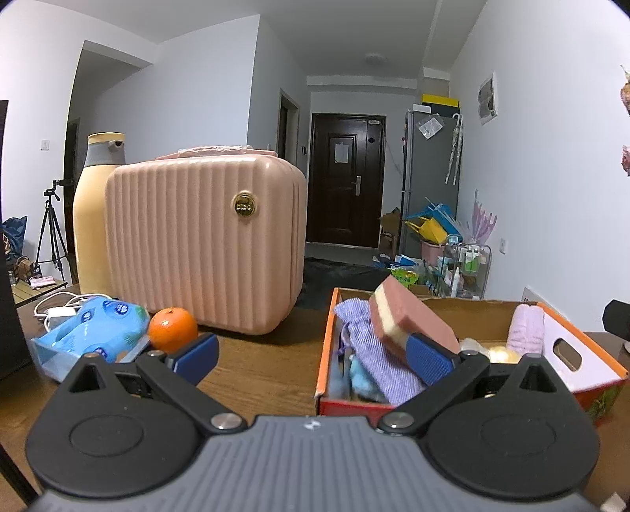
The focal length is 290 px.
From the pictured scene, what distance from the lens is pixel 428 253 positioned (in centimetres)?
248.2

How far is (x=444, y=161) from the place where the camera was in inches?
102.18

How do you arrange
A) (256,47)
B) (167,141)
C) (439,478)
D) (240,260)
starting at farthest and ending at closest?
(167,141), (256,47), (240,260), (439,478)

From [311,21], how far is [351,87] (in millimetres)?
1902

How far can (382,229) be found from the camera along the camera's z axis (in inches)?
176.78

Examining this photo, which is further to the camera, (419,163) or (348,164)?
(348,164)

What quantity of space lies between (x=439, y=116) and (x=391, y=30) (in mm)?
1101

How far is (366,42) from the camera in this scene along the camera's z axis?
2.696 m

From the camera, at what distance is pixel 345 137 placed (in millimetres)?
4440

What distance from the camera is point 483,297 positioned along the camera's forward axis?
1766 mm

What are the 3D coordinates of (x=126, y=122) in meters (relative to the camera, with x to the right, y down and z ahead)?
(-2.208, -1.655, 2.671)

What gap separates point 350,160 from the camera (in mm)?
4518

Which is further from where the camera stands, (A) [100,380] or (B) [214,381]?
(B) [214,381]

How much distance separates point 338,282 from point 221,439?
1.138 metres

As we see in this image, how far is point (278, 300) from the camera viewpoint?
14.75 inches

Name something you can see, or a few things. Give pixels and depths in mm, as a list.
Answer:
- purple knit pouch (377, 354): 240 mm
- orange (171, 329): 314 mm
- tilted pink-and-cream sponge (410, 316): 213 mm

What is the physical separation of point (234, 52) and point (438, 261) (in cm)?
270.9

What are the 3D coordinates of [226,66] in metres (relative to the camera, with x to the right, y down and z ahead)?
(-0.857, -1.921, 2.329)
